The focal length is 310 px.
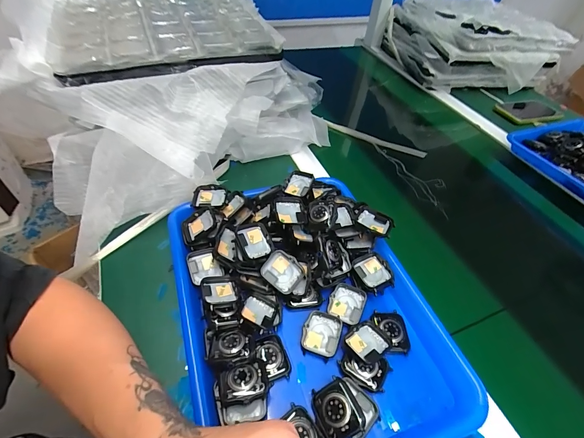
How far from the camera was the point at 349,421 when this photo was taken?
260mm

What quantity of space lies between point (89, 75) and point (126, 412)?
369 mm

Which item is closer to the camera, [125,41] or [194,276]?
[194,276]

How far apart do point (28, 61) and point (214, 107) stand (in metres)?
0.211

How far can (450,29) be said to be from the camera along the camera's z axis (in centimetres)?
68.6

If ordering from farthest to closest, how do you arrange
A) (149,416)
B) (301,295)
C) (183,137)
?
1. (183,137)
2. (301,295)
3. (149,416)

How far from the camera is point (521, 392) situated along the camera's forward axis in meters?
0.452

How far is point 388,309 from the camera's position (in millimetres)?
345

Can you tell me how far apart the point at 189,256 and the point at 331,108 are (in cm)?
87.0

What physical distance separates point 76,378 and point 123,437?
0.069 m

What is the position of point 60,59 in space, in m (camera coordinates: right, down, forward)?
(-0.278, -0.192, 0.371)

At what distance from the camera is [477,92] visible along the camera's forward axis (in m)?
0.780

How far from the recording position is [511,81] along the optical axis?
74.4cm

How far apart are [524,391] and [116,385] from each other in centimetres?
53.6

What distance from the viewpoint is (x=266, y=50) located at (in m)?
0.424

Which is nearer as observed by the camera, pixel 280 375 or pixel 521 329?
pixel 280 375

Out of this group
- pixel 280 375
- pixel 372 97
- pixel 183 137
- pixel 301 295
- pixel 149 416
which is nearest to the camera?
pixel 149 416

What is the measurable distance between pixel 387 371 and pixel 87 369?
0.258m

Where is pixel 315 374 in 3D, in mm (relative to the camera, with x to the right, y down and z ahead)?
(23, 152, 303)

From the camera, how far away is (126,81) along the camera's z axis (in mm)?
367

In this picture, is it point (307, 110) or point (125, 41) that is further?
point (307, 110)

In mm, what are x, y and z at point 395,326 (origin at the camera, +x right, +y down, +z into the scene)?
(110, 114, 326)

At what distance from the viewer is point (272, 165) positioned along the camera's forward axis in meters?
0.525
